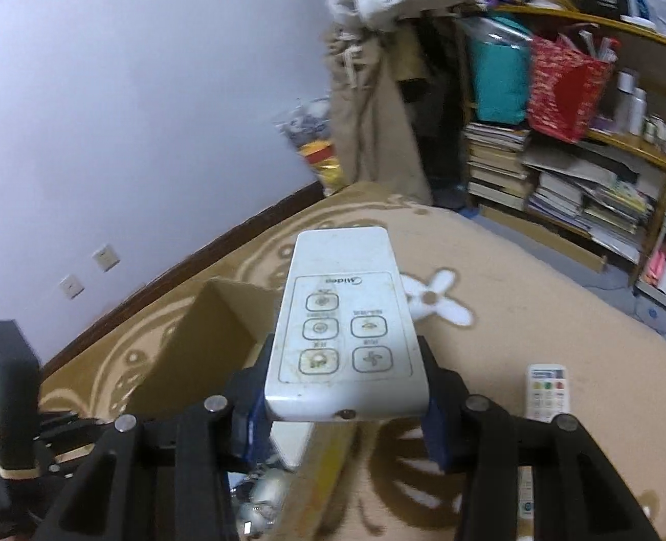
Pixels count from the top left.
Locate a cardboard box and estimate the distance from the camera (mm). Don't guess: give "n/a" if it isn't shown.
=> (224, 332), 285 millimetres
